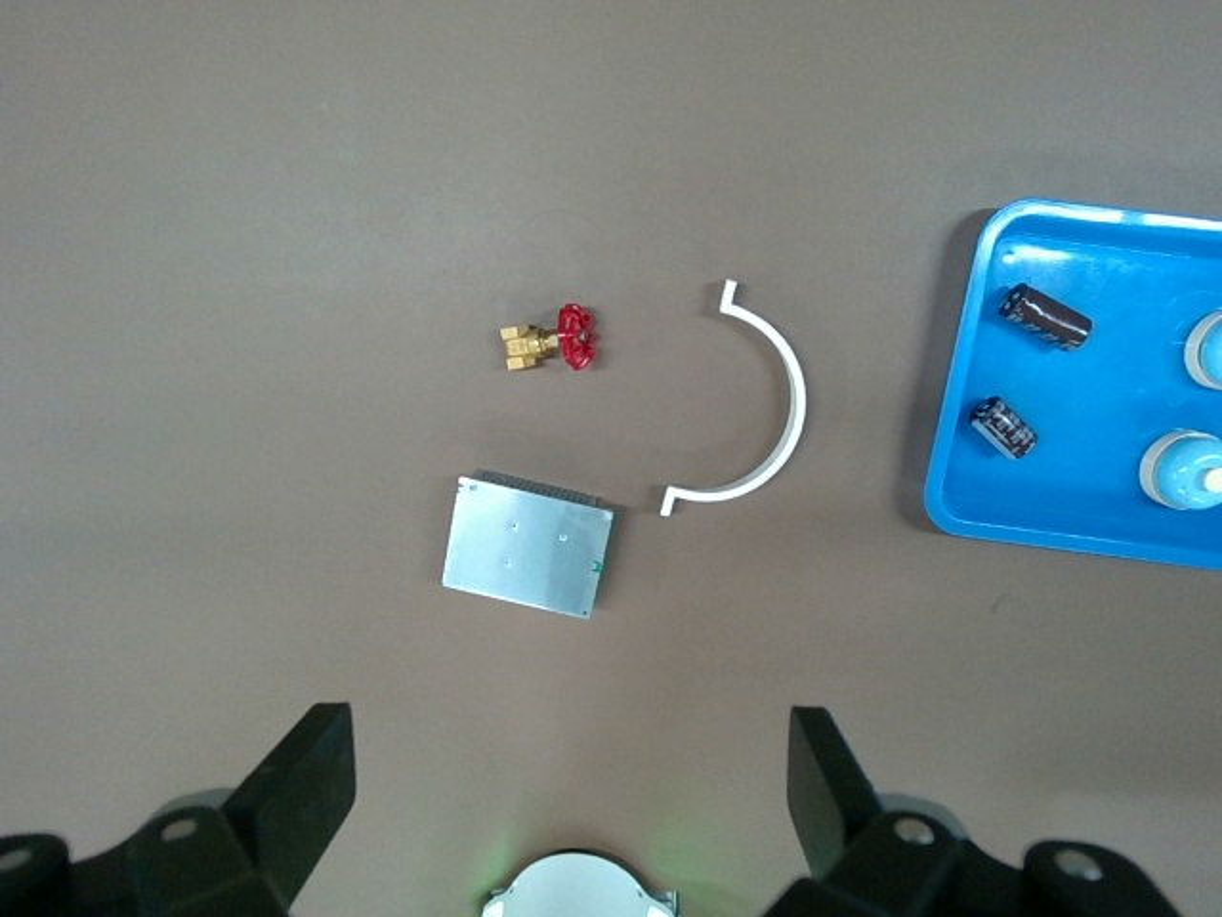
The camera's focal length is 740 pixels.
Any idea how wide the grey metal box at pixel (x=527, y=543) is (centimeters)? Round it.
About 13 centimeters
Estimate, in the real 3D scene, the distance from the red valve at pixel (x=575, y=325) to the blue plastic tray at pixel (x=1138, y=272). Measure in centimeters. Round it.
About 45 centimeters
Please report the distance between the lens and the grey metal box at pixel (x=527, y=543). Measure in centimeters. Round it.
About 62 centimeters
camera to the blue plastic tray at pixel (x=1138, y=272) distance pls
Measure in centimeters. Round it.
About 58 centimeters
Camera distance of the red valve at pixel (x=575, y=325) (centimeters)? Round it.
About 57 centimeters
